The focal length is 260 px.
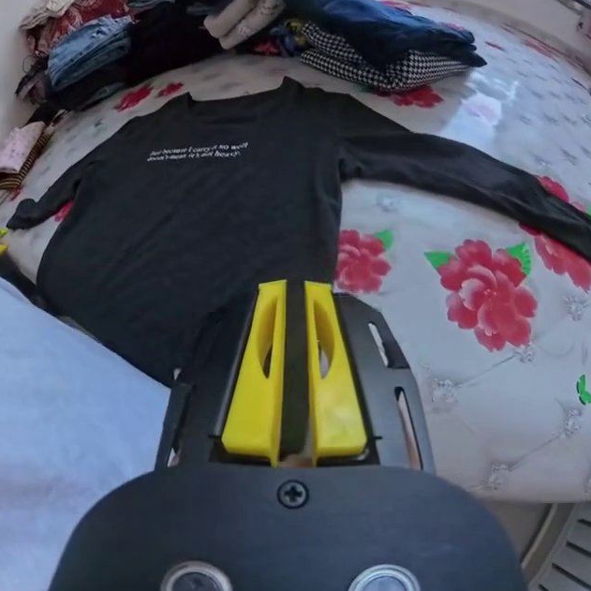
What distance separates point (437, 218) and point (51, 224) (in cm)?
78.1

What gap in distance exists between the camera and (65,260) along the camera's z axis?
1.231 feet

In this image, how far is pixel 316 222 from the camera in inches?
12.86

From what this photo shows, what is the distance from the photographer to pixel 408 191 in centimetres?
34.0

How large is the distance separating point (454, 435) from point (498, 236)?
0.268 m

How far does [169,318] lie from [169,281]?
2.07 inches

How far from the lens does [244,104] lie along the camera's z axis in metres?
0.455

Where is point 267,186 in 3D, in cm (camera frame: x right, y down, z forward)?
(-4.0, -15.6, 35.8)

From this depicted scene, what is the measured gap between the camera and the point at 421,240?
0.313 metres

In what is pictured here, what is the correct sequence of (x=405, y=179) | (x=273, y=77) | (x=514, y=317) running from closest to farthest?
(x=514, y=317) < (x=405, y=179) < (x=273, y=77)

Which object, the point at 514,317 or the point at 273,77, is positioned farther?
the point at 273,77

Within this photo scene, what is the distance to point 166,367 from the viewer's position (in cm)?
28.9

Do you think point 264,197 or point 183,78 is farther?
point 183,78

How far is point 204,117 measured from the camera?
46.0 cm

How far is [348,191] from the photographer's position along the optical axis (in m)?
0.352

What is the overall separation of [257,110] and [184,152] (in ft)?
0.539

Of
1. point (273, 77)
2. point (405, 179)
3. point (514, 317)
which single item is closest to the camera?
point (514, 317)

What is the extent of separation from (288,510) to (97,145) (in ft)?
2.721

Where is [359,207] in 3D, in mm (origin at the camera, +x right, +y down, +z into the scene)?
(87, -119, 341)

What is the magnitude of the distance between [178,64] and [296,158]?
79.4 centimetres

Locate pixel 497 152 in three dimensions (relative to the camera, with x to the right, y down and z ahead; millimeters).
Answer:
(375, -259, 357)

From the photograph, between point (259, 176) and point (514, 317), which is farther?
point (259, 176)

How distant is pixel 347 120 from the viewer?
0.389m
